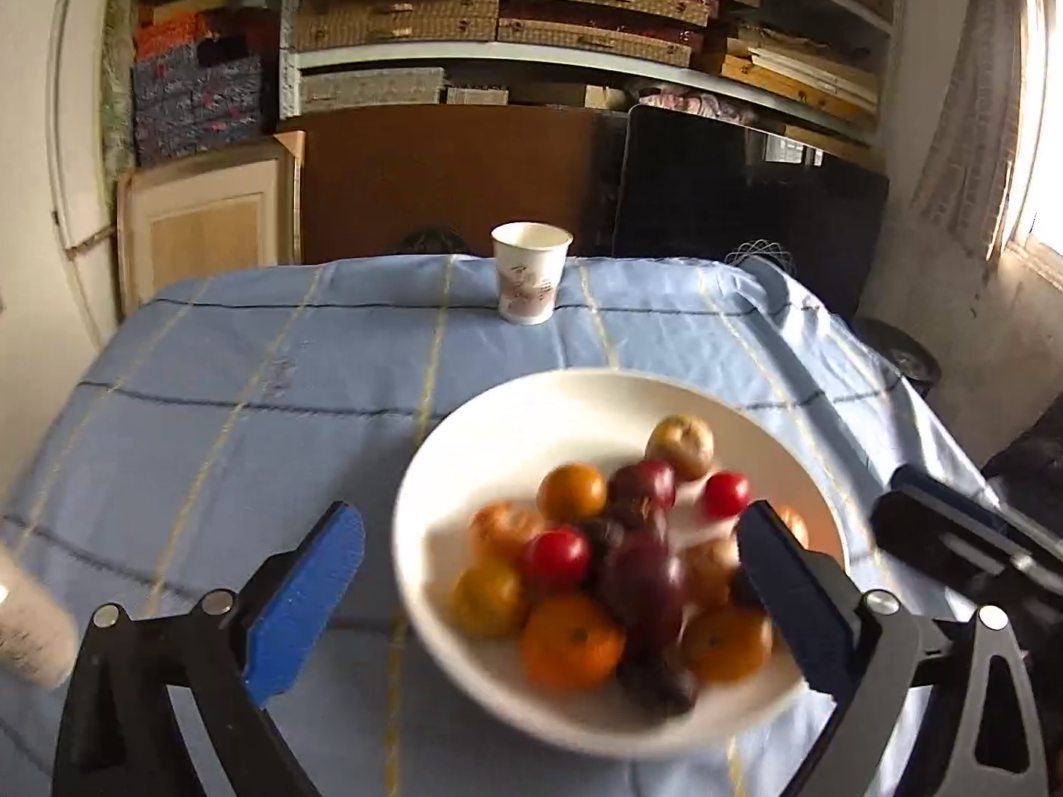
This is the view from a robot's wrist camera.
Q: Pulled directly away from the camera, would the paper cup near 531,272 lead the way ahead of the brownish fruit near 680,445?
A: yes
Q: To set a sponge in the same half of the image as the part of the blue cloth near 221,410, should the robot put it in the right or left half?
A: left
